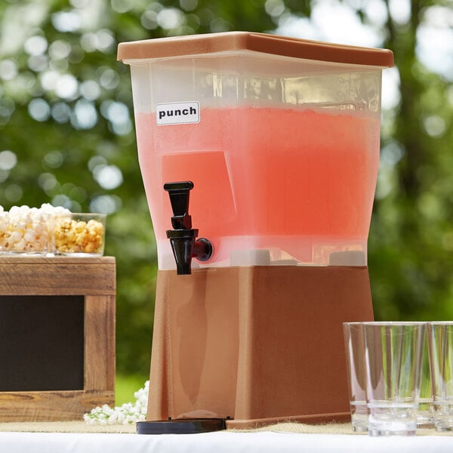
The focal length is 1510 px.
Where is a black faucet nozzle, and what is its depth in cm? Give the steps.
Pixel: (185, 229)
Edges: (176, 182), (191, 272)
Apparent span = √((191 - 176)² + (272 - 182)²) = 91 px
Physical span ≈ 10.9 cm
Depth = focal length · physical span / apparent span = 1510 · 10.9 / 91 = 180.9 cm
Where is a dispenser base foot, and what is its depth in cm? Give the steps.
Pixel: (180, 426)
Edges: (137, 428), (224, 424)
Apparent span = √((224 - 137)² + (428 - 424)²) = 87 px
Physical span ≈ 10.0 cm
Depth = focal length · physical span / apparent span = 1510 · 10.0 / 87 = 173.6 cm
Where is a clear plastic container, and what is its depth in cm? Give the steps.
Pixel: (261, 143)
Edges: (118, 57), (370, 211)
Apparent span = √((370 - 118)² + (211 - 57)²) = 295 px
Physical span ≈ 36.4 cm
Depth = focal length · physical span / apparent span = 1510 · 36.4 / 295 = 186.3 cm
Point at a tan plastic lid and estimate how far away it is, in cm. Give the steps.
Pixel: (254, 45)
Edges: (120, 45), (392, 54)
Apparent span = √((392 - 120)² + (54 - 45)²) = 272 px
Physical span ≈ 33.4 cm
Depth = focal length · physical span / apparent span = 1510 · 33.4 / 272 = 185.4 cm
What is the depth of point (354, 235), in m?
1.917
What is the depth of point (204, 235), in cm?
185.6
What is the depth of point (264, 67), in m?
1.854
